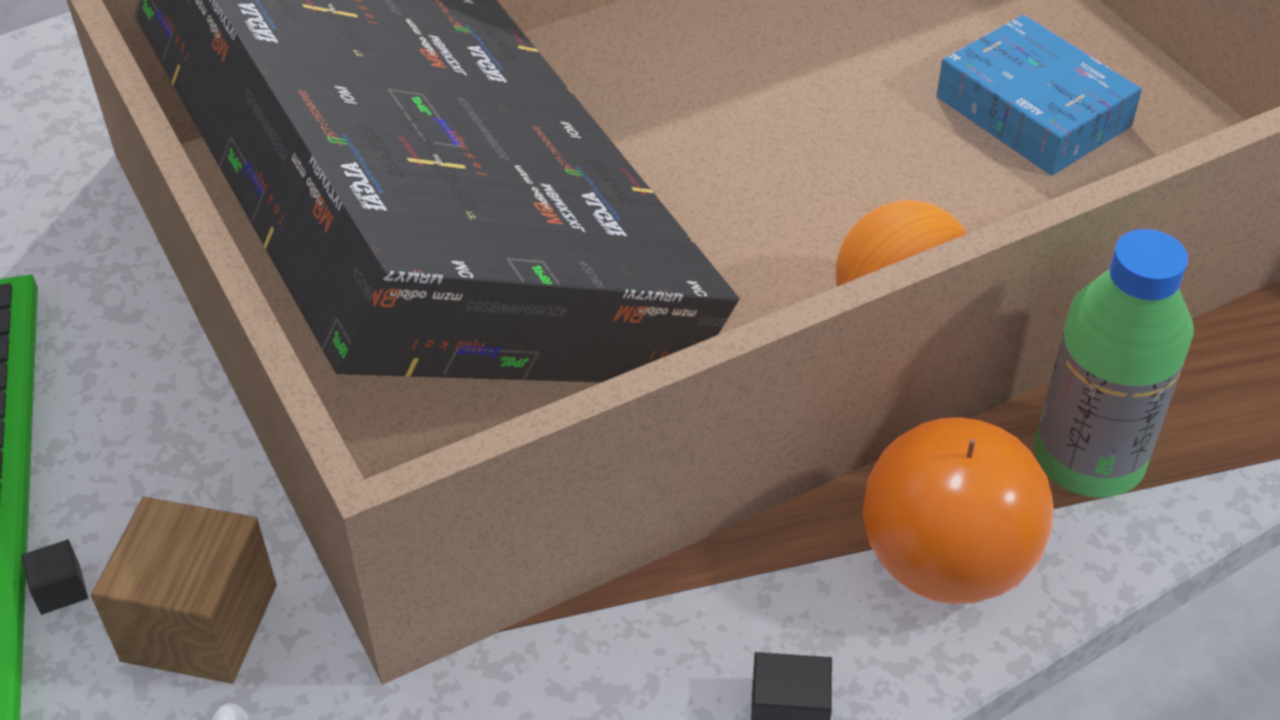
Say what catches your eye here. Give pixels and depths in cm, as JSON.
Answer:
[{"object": "block", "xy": [791, 687], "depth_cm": 69.7}, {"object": "cube", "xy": [54, 577], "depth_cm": 73.7}]

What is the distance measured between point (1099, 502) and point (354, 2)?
1.495 ft

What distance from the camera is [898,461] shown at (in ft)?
2.362

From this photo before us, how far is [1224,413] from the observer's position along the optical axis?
823 mm

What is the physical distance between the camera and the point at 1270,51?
0.933 m

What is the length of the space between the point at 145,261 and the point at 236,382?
13.1 centimetres

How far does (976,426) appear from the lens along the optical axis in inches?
28.57

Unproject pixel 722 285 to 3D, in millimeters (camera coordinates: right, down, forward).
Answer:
(40, -36, 811)

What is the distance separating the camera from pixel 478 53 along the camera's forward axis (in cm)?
89.9

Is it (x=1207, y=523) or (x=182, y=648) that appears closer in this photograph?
(x=182, y=648)

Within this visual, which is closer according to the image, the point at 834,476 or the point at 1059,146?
the point at 834,476

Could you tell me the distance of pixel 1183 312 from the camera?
72.2 cm

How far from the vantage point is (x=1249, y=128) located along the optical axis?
785mm

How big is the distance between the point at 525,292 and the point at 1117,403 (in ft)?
0.873

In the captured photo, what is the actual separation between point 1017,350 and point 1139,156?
0.213 m

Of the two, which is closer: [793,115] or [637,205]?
[637,205]

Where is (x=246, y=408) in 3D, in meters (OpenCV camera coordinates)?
(-0.192, 0.024, 0.815)

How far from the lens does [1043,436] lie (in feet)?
2.592
